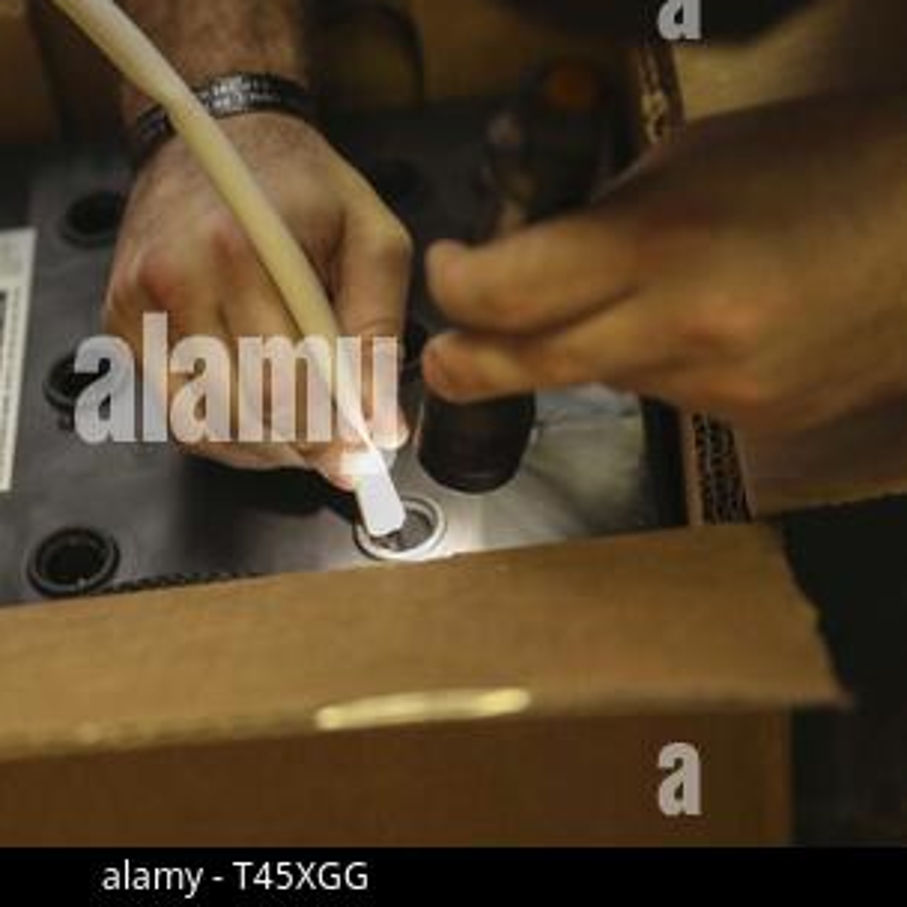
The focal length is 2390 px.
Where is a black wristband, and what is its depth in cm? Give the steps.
Pixel: (225, 108)
Endpoints: (129, 135), (302, 88)
Size in the image = sqrt((302 - 129)**2 + (135 - 88)**2) = 179 px
Actual size ~ 6.6 cm
Depth = focal length * actual size / size in the image = 2390 * 6.6 / 179 = 88.1 cm
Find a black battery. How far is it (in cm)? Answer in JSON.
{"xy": [162, 484], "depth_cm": 87.1}
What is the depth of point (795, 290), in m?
0.656
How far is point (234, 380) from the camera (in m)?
0.802
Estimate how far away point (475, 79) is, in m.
0.968
